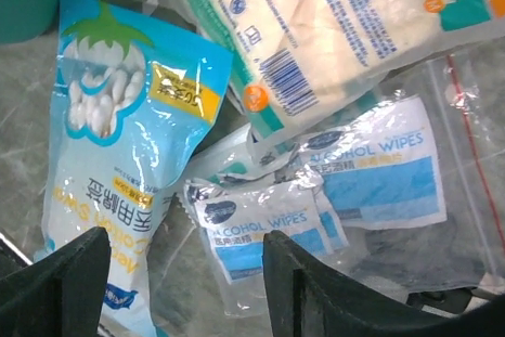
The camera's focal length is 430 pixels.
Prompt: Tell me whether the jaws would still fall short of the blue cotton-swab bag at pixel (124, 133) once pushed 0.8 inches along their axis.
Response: yes

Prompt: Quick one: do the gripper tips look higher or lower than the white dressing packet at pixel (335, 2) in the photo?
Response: lower

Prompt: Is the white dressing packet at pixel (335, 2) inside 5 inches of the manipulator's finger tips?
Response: yes

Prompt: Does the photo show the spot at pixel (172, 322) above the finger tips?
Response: no

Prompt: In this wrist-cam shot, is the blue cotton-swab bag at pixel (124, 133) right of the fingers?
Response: no

